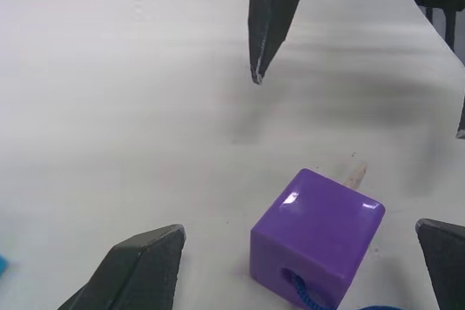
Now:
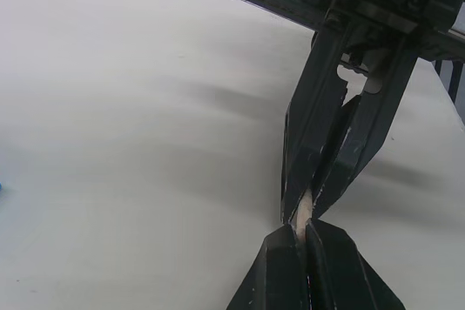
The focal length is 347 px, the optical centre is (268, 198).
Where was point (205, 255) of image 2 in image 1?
[231, 296]
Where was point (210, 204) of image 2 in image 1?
[225, 236]
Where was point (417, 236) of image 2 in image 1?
hidden
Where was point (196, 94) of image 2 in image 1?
[186, 112]
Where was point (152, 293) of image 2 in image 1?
out of view
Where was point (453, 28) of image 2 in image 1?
out of view
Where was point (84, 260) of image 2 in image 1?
out of view
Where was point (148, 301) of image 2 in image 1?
out of view
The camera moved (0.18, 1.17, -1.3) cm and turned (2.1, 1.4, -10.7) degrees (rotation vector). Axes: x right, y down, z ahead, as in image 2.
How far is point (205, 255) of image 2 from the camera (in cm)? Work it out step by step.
Match in image 1: (231, 296)
Lens distortion: small
Corrected for the turn = (231, 296) rotated by (-2.1, -1.4, 10.7) degrees = (203, 301)
Shift in y = 301 - 255 = 46 px
Pixels from centre = 301 - 198 = 103 px
Depth = (focal length * move down - pixels from centre * move ahead) / shift = (347 * 1.17 - 103 * (-1.3)) / 46 = (405.99 - (-133.9)) / 46 = 539.89 / 46 = 11.7 cm
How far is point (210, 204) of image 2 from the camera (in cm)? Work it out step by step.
Match in image 1: (225, 236)
Lens distortion: small
Corrected for the turn = (225, 236) rotated by (-2.1, -1.4, 10.7) degrees = (209, 239)
Shift in y = 239 - 204 = 35 px
Pixels from centre = 239 - 198 = 41 px
Depth = (focal length * move down - pixels from centre * move ahead) / shift = (347 * 1.17 - 41 * (-1.3)) / 35 = (405.99 - (-53.3)) / 35 = 459.29 / 35 = 13.1 cm
